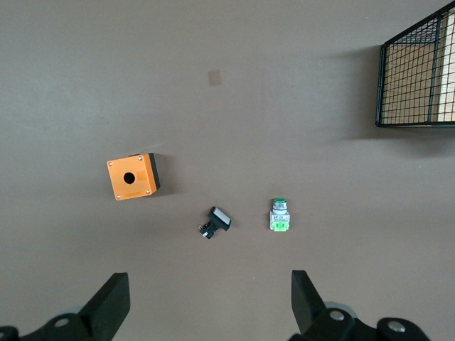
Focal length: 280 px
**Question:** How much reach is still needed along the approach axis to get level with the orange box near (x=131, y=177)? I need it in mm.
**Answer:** 353 mm in the pointing direction.

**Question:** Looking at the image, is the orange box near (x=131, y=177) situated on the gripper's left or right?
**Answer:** The orange box near (x=131, y=177)? left.

